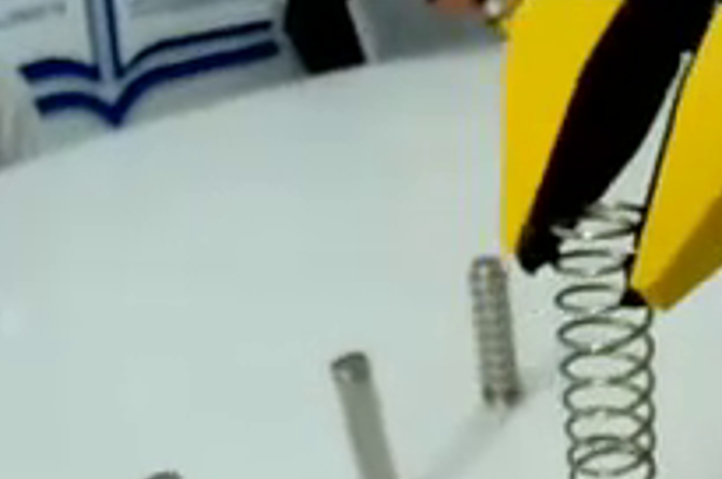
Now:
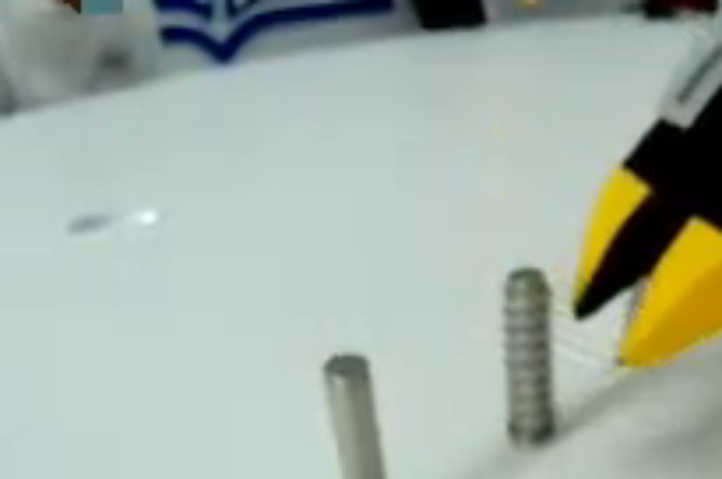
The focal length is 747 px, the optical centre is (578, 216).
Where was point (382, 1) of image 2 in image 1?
[264, 48]
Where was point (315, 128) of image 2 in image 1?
[192, 193]
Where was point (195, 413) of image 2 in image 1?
out of view
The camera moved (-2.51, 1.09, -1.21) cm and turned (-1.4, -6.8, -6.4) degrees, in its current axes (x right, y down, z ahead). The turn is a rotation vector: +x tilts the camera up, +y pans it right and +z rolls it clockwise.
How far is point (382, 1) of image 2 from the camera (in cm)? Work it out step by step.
Match in image 1: (264, 48)
Lens distortion: too large to triangulate
Depth ~ 247.6 cm
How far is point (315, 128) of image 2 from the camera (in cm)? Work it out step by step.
Match in image 1: (192, 193)
Lens distortion: too large to triangulate
Depth ~ 64.6 cm
